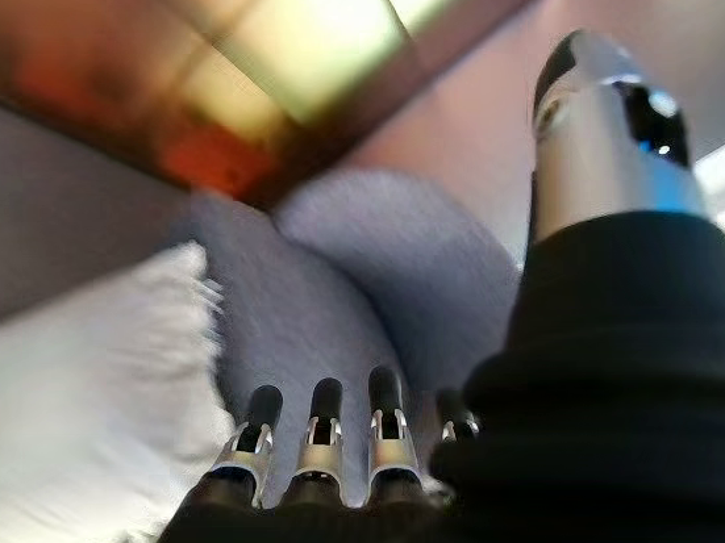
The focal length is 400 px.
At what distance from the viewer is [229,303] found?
61.7 cm

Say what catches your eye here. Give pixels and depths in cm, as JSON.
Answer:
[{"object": "cushion", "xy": [70, 429], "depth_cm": 45.3}]

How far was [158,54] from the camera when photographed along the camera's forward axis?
1.001 metres

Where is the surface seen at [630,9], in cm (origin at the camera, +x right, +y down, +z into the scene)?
(70.8, -69.0, 111.5)

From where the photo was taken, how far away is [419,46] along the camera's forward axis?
1.278 metres

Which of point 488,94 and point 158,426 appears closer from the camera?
point 158,426

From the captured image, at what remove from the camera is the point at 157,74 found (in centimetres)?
103.7

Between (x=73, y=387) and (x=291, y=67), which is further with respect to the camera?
(x=291, y=67)

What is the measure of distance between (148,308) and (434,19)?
3.790 ft

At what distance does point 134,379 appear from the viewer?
480 mm

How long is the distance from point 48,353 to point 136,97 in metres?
0.796

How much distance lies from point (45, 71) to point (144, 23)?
24.6 cm

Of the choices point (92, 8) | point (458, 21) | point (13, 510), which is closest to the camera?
point (13, 510)

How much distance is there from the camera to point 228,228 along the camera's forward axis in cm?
69.1

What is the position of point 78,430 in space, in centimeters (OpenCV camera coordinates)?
(-32.4, 18.2, 45.1)

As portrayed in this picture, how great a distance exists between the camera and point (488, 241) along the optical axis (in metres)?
1.087

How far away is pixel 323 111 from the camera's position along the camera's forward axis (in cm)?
133.2

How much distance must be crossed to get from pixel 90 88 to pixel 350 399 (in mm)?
961
